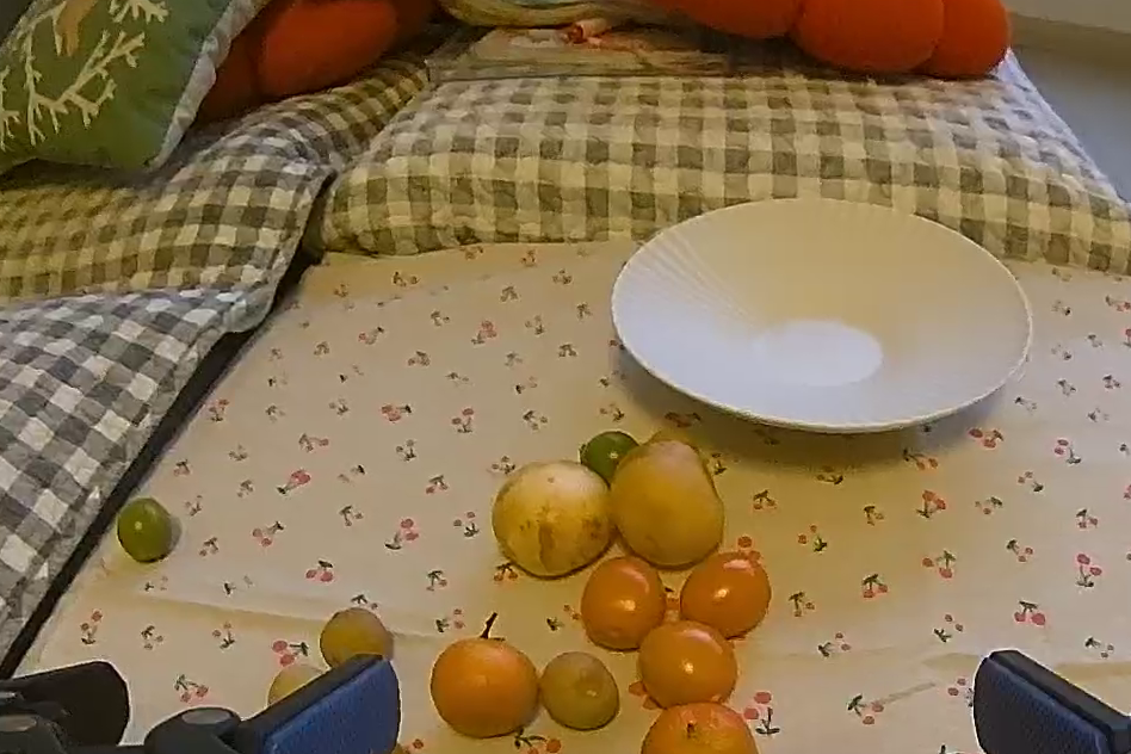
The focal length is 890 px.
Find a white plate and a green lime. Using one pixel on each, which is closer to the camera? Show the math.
White plate: at (802, 313), depth ≈ 49.0 cm
Green lime: at (146, 529), depth ≈ 36.8 cm
Depths: 36.8 < 49.0
Closer: green lime
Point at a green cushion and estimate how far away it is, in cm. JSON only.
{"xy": [112, 55], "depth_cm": 50.6}
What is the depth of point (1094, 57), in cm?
214.5
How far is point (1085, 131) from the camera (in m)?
1.745
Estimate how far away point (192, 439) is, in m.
0.439
